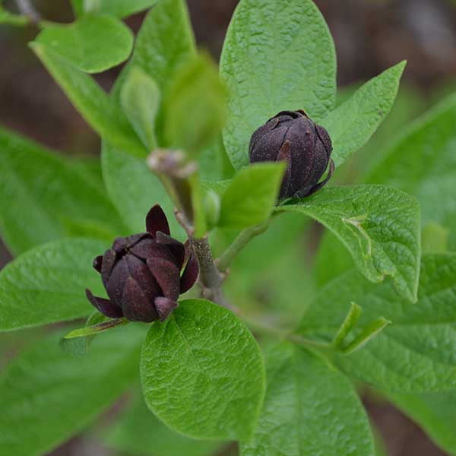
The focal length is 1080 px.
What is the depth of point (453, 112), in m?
0.435
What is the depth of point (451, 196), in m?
0.442
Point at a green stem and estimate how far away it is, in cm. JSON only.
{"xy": [240, 244], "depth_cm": 34.2}
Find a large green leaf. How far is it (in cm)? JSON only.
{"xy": [372, 229], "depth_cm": 31.1}
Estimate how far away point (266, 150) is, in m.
0.316
